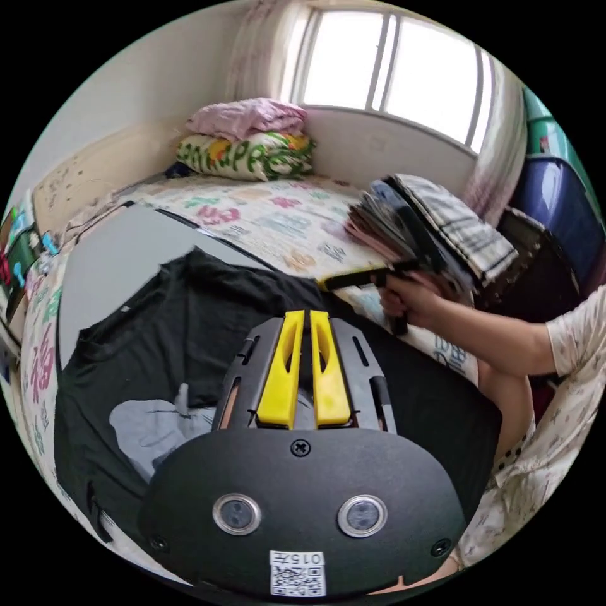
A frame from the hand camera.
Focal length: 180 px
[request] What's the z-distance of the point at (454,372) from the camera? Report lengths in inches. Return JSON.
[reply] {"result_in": 11}
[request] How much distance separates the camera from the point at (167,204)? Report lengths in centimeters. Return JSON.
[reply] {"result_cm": 63}
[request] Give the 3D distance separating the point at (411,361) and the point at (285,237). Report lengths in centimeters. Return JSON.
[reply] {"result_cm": 44}
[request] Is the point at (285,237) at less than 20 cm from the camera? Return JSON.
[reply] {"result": false}
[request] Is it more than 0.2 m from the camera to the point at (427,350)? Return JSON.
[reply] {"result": true}
